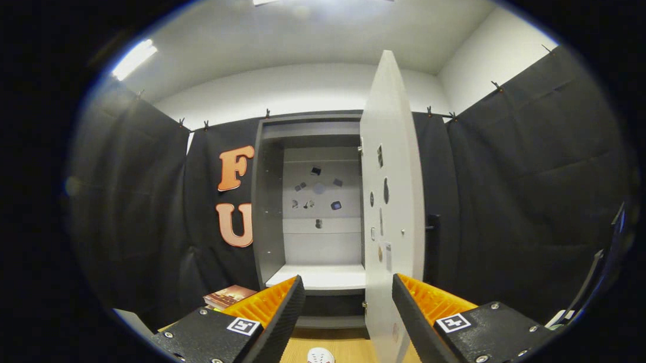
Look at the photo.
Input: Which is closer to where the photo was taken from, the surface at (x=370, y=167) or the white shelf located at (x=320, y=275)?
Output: The surface at (x=370, y=167).
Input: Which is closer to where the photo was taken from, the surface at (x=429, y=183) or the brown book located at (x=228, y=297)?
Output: The brown book located at (x=228, y=297).
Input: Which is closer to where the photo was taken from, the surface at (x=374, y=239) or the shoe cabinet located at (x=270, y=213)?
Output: The surface at (x=374, y=239).
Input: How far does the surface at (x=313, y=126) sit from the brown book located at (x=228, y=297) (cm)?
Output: 87.9 cm.
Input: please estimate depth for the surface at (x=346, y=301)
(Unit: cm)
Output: 64.2 cm.
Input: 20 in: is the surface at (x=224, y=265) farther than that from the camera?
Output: Yes.
